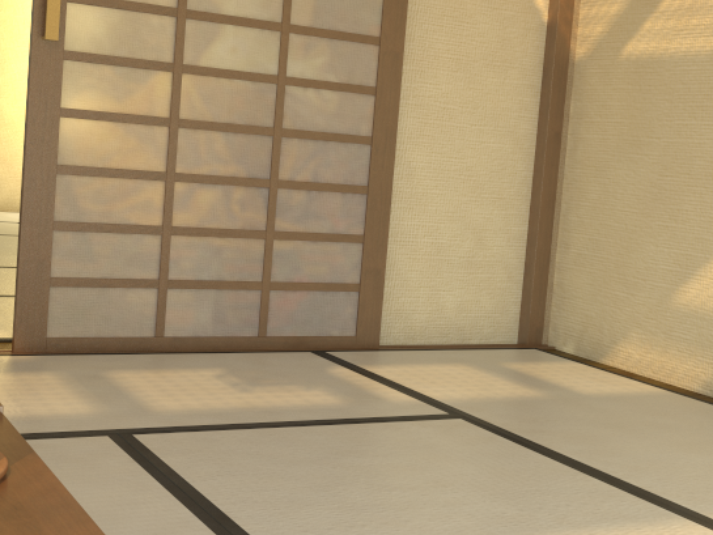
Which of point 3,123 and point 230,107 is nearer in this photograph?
point 230,107

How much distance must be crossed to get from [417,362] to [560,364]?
22.8 inches

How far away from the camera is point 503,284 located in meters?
4.70

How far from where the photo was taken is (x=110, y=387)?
3327 millimetres

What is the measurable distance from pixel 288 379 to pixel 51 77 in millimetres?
1203

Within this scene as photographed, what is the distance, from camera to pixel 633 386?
396cm

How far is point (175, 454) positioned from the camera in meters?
2.69

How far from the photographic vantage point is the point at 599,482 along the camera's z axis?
2713 millimetres

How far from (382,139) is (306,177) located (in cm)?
33

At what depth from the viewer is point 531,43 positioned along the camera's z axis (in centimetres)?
462

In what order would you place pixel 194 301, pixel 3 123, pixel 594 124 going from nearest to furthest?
pixel 194 301
pixel 594 124
pixel 3 123

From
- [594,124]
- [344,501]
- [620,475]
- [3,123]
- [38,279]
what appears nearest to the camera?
[344,501]

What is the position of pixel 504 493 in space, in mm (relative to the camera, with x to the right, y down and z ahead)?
(327, 500, 2560)

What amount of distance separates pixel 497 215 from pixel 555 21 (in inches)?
31.8

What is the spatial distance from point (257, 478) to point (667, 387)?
6.54 ft

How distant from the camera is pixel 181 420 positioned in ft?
9.87

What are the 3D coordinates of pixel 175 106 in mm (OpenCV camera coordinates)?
(-597, -534, 3875)

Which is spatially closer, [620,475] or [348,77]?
[620,475]

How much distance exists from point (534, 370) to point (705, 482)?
136 centimetres

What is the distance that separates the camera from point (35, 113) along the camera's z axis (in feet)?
12.0

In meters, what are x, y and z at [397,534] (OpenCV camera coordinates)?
(0.08, 0.51, 2.24)

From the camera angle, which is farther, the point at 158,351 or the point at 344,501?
the point at 158,351

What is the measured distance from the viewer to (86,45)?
3.72m
